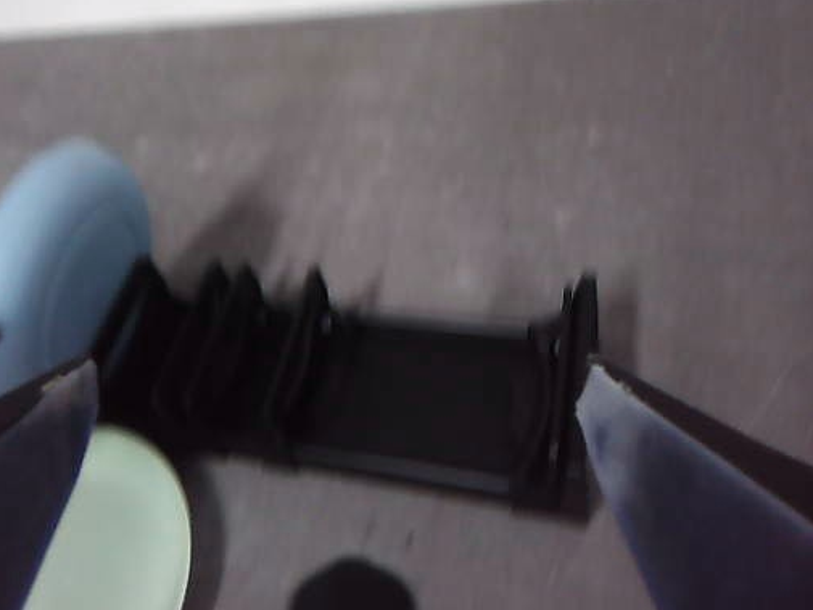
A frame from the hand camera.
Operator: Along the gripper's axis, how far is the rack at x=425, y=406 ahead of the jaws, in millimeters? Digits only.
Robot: 278
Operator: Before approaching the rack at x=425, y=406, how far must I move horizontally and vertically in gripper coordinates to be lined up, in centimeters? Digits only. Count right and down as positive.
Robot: +5.5, +19.9
